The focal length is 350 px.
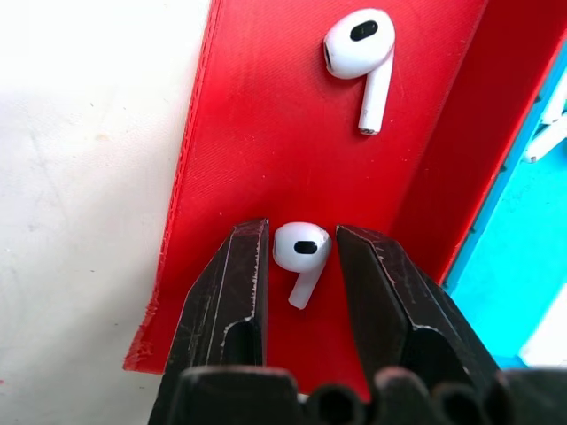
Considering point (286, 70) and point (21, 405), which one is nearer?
point (286, 70)

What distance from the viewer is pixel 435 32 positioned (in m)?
0.093

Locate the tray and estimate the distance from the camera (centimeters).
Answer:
(256, 132), 9.8 centimeters

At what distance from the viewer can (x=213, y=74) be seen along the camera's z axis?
0.092 metres

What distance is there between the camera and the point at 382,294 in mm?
69

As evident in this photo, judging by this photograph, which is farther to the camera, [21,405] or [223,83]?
[21,405]

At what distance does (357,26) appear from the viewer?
8.2cm

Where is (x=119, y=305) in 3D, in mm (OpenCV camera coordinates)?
(-52, 31, 114)

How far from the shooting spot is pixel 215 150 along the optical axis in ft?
0.324

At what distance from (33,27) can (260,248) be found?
0.260 ft

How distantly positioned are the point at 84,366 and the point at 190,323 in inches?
3.41

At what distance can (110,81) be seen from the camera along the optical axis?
9.2 cm

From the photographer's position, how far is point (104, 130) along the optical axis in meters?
0.096

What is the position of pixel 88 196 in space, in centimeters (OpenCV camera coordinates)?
(-5.5, -0.4, 10.1)

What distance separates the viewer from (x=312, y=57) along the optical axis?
0.093 metres

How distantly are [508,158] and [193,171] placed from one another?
0.260 ft

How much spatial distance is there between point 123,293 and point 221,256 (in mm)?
56
